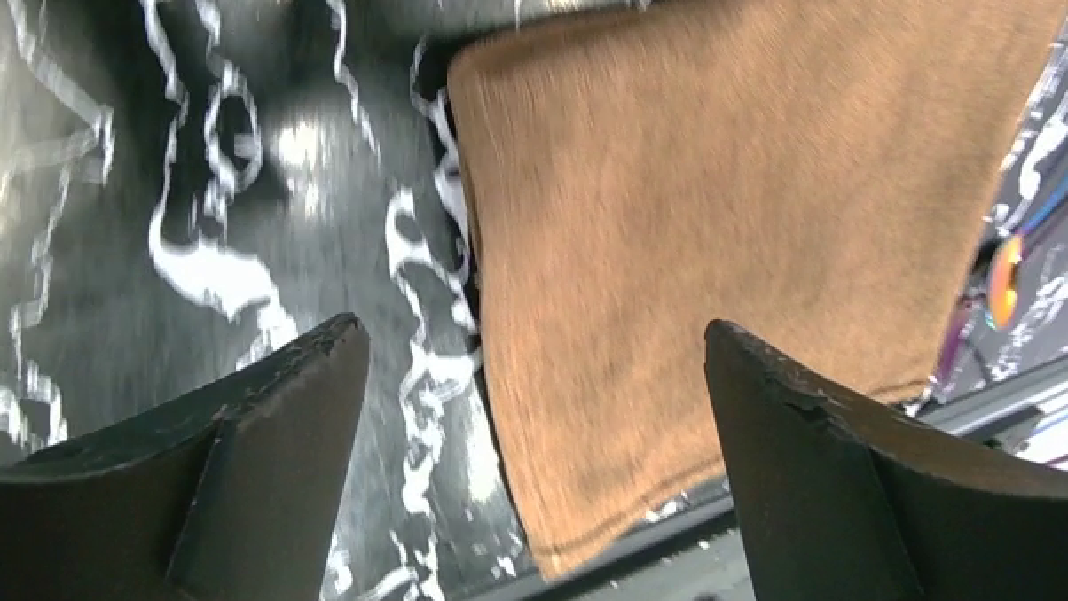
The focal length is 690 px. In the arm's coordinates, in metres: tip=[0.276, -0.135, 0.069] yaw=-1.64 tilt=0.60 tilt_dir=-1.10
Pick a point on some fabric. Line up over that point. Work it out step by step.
Fabric: at (769, 155)
Where the gripper would land: (440, 215)
Gap right in the picture ≈ 0.115 m
Gap up in the picture ≈ -0.004 m
Picture right, in the arm's axes = (cos(yaw), sin(yaw)) = (cos(-1.64), sin(-1.64)) = (-0.069, -0.998)
Picture up, in the arm's axes = (-sin(yaw), cos(yaw)) = (0.998, -0.069)
Move = gap right × picture right + gap up × picture up = 0.115 × (-0.069, -0.998) + (-0.004) × (0.998, -0.069) = (-0.012, -0.114) m
New position = tip + move = (0.276, -0.135) + (-0.012, -0.114) = (0.264, -0.249) m
Length of the move = √((-0.012)² + (-0.114)²) = 0.115 m
Lined up already (within 0.02 m)? 0.115 ≥ 0.02, so no
